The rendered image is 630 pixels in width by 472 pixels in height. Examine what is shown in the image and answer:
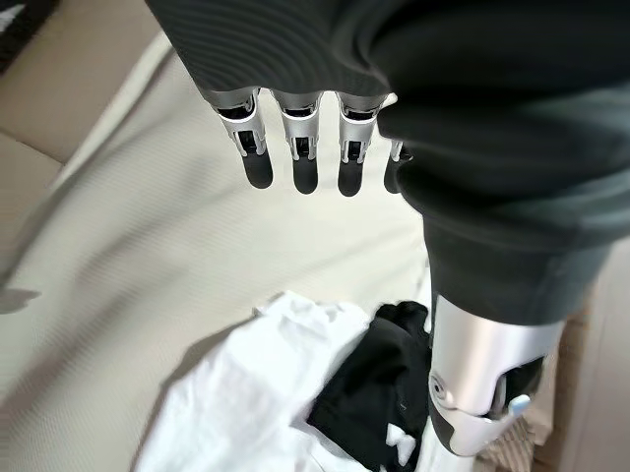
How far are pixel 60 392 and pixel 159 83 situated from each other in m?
0.320

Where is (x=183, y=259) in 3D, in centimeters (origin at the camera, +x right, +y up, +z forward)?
(-12.7, 0.1, 27.3)

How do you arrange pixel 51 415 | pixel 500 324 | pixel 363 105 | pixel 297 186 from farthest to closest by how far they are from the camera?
pixel 51 415 → pixel 297 186 → pixel 363 105 → pixel 500 324

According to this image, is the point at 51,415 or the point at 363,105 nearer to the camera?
the point at 363,105

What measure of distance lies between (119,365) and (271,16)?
28.2 centimetres

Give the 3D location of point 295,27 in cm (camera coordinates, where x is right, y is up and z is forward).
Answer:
(-0.6, 4.6, 6.1)

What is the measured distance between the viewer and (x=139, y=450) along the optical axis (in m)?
0.256

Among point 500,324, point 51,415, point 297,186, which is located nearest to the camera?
point 500,324

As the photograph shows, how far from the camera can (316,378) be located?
291 millimetres

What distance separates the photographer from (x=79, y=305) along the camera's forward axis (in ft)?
0.897

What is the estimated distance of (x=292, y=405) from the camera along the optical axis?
284mm

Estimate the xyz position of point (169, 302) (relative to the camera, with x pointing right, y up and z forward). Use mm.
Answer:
(-134, -36, 265)

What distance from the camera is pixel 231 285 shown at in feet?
0.934

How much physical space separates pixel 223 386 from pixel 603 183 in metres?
0.303

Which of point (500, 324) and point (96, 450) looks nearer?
point (500, 324)

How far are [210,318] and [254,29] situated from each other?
25.2 cm

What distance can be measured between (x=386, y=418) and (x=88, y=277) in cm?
30.6

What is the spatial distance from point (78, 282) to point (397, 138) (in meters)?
0.326

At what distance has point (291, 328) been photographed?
12.58 inches

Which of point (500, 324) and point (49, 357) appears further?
point (49, 357)

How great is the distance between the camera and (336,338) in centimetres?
30.6

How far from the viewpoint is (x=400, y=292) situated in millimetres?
487

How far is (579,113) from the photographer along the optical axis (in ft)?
0.136
